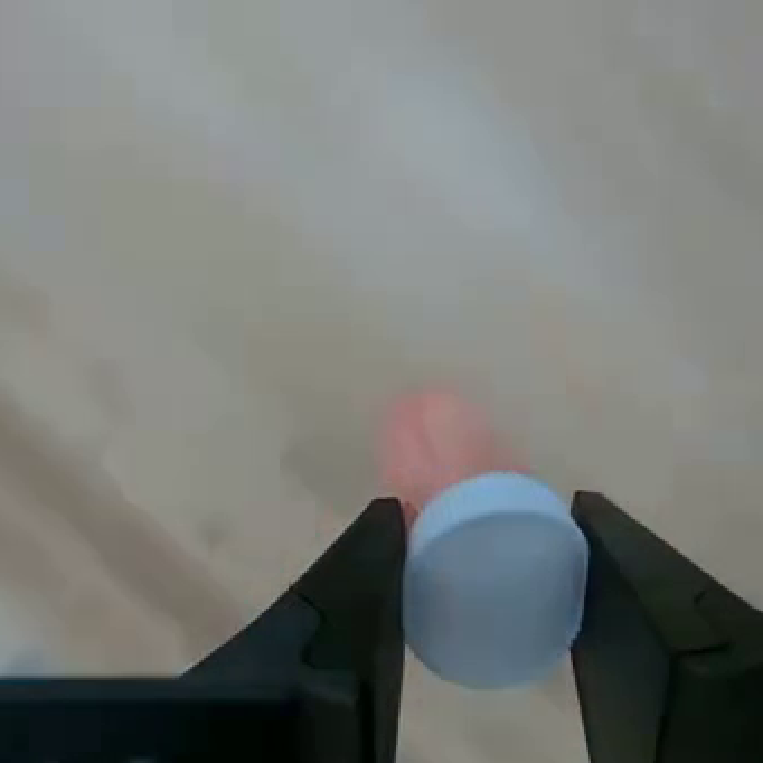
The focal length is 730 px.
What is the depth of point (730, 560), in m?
0.363
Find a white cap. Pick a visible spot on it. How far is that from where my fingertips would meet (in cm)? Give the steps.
Where the fingertips would meet: pixel (469, 533), depth: about 10.9 cm
White cap: pixel (493, 585), depth: about 9.1 cm
Ahead = object depth - fingertip depth = 9.1 - 10.9 = -1.8 cm
Right of the fingertips: about 0.1 cm
Down from the fingertips: about 0.4 cm
Distance = sqrt(ahead^2 + right^2 + down^2) = sqrt((-1.8)^2 + 0.1^2 + 0.4^2) = 1.8 cm
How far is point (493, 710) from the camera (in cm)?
37.8
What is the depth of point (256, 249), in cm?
35.5
